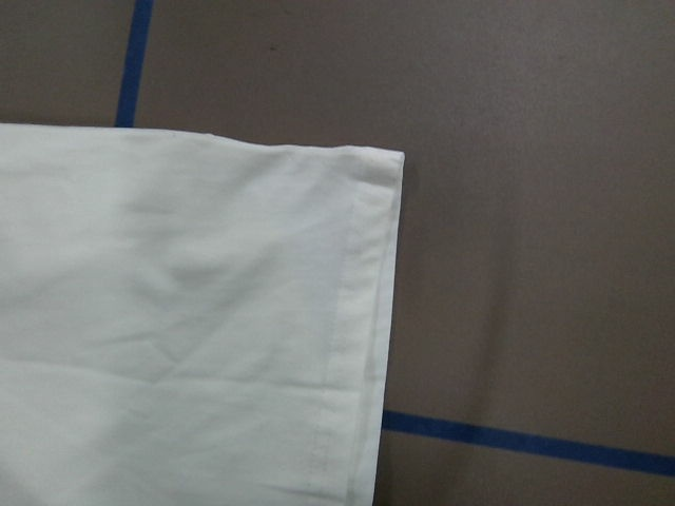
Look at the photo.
What's the range from the camera to the spot at pixel <147, 158>? 257mm.
How far off is the spot at pixel <609, 388> from whoever took this picture? 245mm.
Does the spot at pixel <544, 255> fall at a range of less than 400mm from the camera? Answer yes or no. Yes.
Where along the depth axis is the spot at pixel <391, 162>, counting from the camera? 253mm.
The spot at pixel <147, 158> and the spot at pixel <391, 162>: distance? 128mm.
